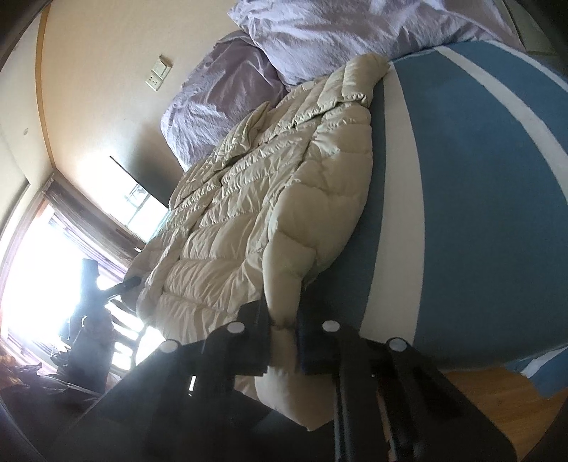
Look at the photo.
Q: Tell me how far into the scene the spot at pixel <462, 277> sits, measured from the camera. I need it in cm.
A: The camera is 7.5cm from the spot at pixel <462, 277>.
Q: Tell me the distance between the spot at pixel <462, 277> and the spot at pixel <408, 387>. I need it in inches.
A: Straight line: 2.4in.
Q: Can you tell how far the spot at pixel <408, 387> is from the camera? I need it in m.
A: Depth: 0.046m.
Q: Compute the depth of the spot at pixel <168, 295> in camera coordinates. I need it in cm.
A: Somewhere near 21.9cm.
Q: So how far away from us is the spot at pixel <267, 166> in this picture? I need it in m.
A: Depth: 0.227m.
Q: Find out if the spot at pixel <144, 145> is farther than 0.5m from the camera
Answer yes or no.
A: yes
